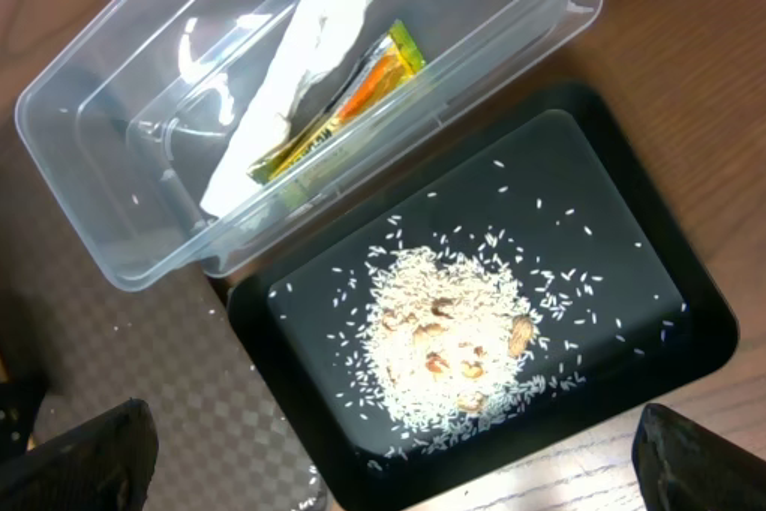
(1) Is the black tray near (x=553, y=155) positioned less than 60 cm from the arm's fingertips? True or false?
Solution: true
